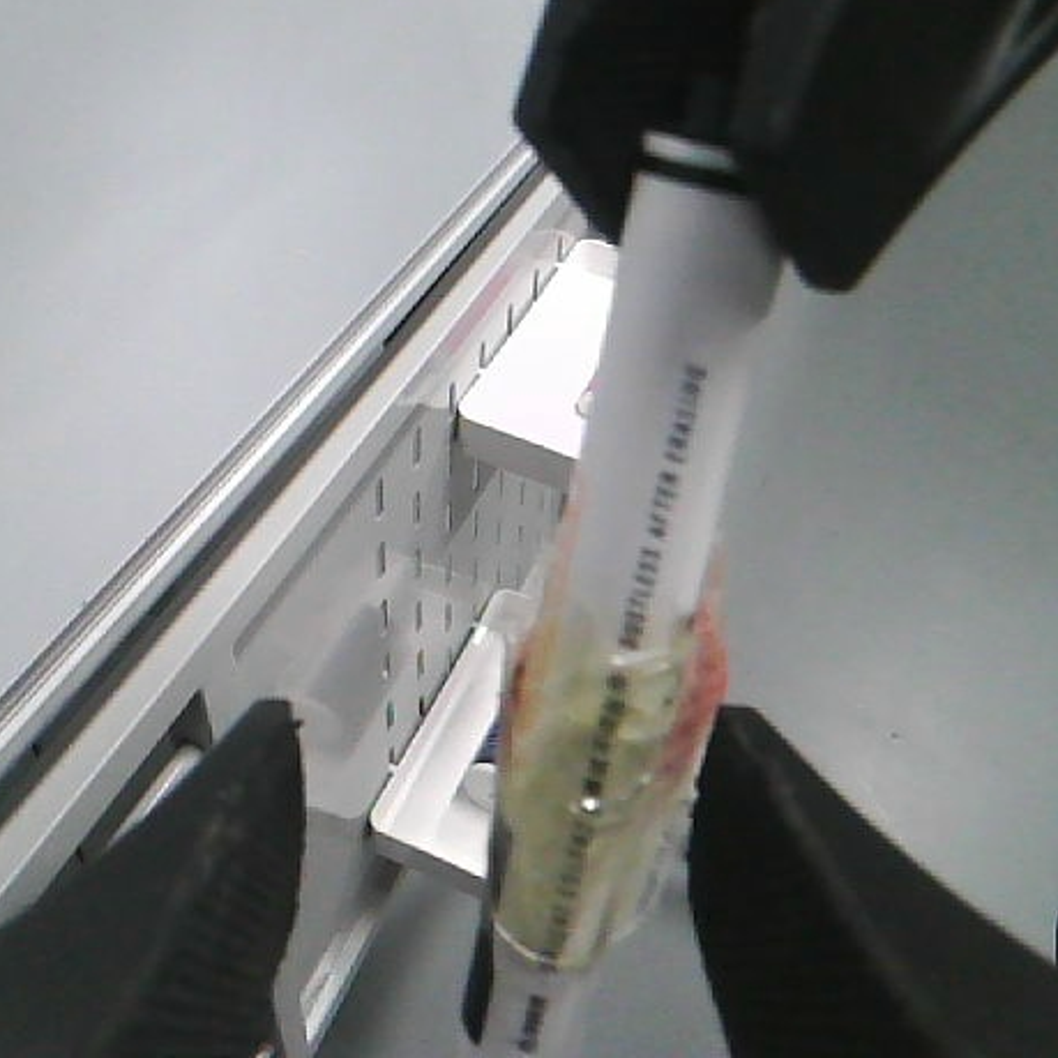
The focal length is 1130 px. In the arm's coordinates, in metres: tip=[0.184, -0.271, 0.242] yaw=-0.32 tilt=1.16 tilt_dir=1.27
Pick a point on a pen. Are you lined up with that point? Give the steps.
Pen: at (671, 459)
Going straight down, the gripper lands at: (505, 796)
Error right in the picture ≈ 0.015 m
Error up in the picture ≈ 0.015 m
Picture right, in the arm's axes = (cos(yaw), sin(yaw)) = (cos(-0.32), sin(-0.32)) = (0.949, -0.315)
Picture up, in the arm's axes = (-sin(yaw), cos(yaw)) = (0.315, 0.949)
Move = error right × picture right + error up × picture up = 0.015 × (0.949, -0.315) + 0.015 × (0.315, 0.949) = (0.019, 0.010) m
New position = tip + move = (0.184, -0.271) + (0.019, 0.010) = (0.203, -0.261) m
Length of the move = √(0.019² + 0.010²) = 0.021 m
Lined up (within 0.02 m)? 0.021 ≥ 0.02, so no
